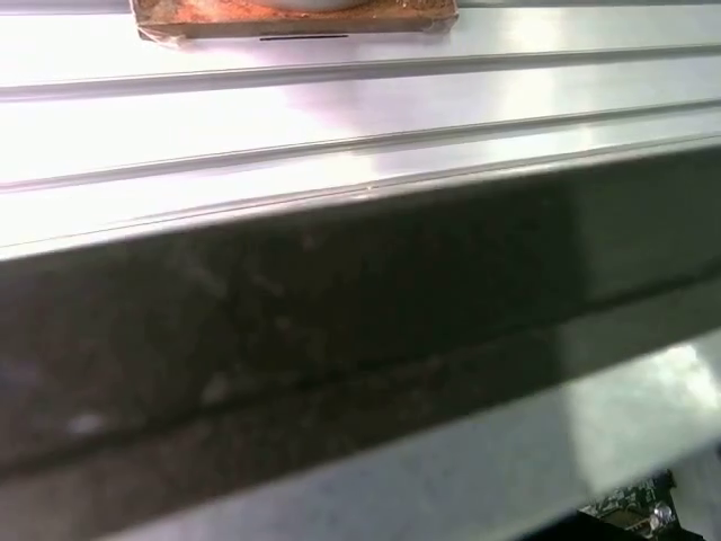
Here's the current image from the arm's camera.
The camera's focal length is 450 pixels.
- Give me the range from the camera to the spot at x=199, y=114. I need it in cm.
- It's roughly 19.7 centimetres from the lens.
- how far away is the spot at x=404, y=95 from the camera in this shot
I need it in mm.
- I'd say 228 millimetres.
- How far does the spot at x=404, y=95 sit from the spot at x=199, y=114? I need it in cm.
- Roughly 10.1 centimetres.
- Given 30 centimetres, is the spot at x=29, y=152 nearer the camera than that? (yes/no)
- Yes.
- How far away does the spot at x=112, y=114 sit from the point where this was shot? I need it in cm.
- It's 18.6 centimetres away.
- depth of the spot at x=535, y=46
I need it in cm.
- Estimated at 25.6 centimetres.
